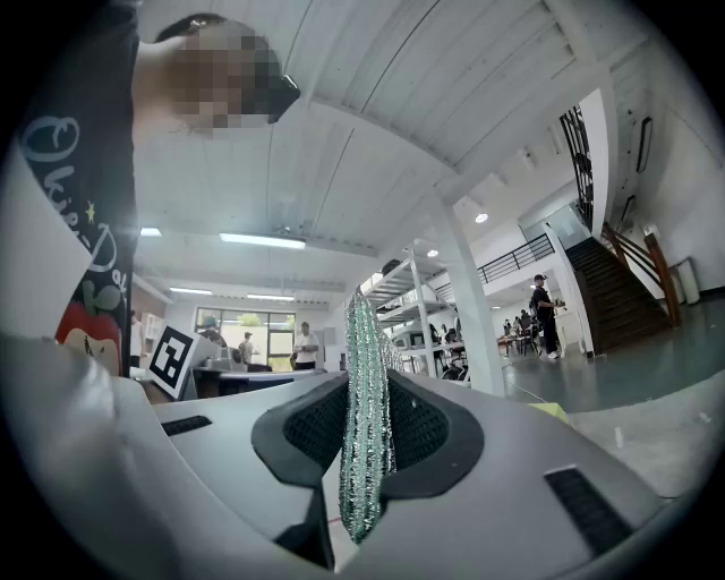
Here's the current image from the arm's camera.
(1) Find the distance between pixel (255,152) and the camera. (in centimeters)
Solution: Estimated at 123.4 centimeters.
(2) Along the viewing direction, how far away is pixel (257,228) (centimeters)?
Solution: That's 229.0 centimeters.
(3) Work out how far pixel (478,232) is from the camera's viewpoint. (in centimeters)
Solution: 572.5 centimeters from the camera.
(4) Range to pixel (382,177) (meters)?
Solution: I'd say 1.773 meters.
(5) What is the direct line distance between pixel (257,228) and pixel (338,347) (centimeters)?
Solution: Roughly 456.9 centimeters in a straight line.
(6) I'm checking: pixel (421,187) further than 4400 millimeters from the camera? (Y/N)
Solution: N
